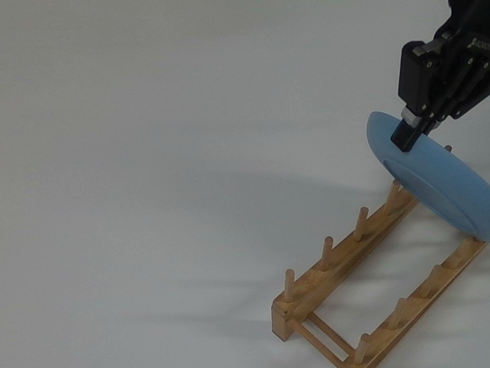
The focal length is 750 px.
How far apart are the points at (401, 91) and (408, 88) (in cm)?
0.7
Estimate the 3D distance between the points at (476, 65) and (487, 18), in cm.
5.7
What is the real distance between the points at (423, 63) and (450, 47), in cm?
2.8
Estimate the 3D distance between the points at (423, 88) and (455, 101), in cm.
5.2
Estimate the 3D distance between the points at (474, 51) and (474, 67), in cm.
1.7
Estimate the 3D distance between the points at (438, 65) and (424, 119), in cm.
5.3
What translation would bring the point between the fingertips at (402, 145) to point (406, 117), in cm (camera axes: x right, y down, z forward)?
0.0, -2.2, -2.3
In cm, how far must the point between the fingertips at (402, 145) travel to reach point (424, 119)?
3.8
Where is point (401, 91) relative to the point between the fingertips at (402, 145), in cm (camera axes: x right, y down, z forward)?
-0.7, -4.2, -4.2
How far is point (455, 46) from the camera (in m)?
0.614
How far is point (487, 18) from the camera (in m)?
0.595
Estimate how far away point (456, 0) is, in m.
0.609
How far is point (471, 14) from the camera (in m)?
0.599
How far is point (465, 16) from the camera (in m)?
0.602
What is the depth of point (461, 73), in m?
0.634
